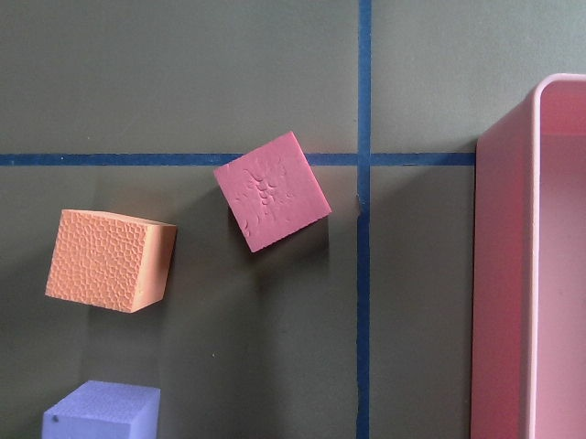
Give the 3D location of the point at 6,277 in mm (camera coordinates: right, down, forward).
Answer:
(-236, 49, 347)

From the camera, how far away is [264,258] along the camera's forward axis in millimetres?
340

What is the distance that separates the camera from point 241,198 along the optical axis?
0.283m

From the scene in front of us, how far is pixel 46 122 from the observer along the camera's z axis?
34.7 cm

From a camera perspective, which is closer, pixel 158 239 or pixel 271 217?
pixel 271 217

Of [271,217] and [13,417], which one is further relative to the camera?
[13,417]

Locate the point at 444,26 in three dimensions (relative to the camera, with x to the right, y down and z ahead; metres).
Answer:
(0.120, -0.154, 0.338)

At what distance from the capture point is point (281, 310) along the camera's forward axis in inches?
13.33

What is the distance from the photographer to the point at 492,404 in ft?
0.945

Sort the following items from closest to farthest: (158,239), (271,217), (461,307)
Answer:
(271,217)
(158,239)
(461,307)

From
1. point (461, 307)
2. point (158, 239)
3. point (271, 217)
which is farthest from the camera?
point (461, 307)

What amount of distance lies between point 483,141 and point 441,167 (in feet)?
0.118

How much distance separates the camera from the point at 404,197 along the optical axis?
337mm

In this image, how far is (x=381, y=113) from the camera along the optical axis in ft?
1.111

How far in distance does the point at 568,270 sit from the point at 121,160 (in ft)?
1.200

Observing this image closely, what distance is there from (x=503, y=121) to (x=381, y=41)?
0.388 ft

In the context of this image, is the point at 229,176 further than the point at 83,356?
No

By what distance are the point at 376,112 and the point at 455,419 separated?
251 mm

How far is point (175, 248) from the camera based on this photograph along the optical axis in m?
0.342

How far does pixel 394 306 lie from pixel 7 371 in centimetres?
31.9

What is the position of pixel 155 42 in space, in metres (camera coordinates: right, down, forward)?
(-0.113, -0.144, 0.346)

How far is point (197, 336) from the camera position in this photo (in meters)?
0.341

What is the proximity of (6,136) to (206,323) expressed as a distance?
0.741ft
